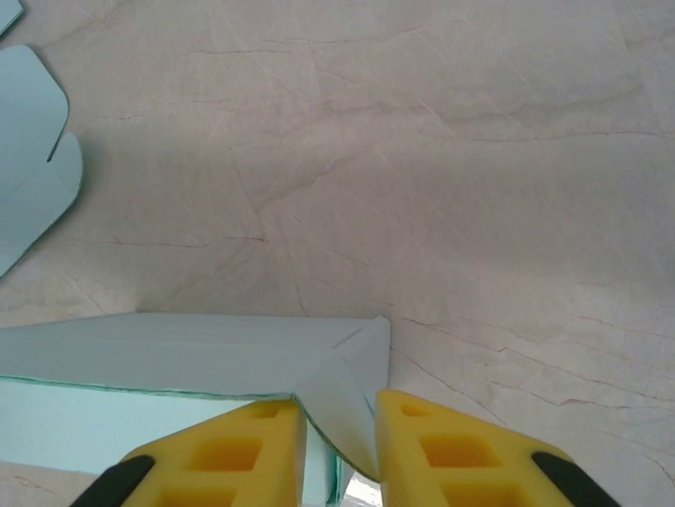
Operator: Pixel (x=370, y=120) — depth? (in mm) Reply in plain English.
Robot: Depth: 224 mm.
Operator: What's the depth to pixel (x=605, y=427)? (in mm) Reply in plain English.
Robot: Maybe 186 mm.
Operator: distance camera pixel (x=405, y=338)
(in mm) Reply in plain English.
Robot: Around 210 mm.
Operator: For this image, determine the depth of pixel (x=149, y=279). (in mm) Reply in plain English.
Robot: About 250 mm from the camera.
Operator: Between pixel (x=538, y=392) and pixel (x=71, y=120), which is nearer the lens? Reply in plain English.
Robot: The nearer one is pixel (x=538, y=392).
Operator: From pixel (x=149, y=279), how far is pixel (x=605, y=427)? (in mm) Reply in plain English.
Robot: It's about 252 mm.
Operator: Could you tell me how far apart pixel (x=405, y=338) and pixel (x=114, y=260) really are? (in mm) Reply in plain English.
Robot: 184 mm
